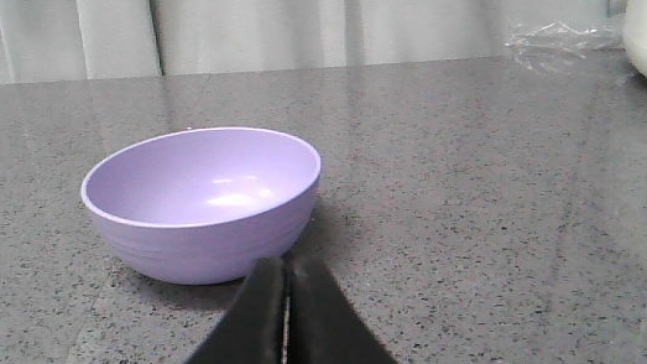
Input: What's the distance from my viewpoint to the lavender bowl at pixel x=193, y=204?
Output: 39.0 centimeters
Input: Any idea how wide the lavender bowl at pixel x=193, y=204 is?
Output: 11.1 centimeters
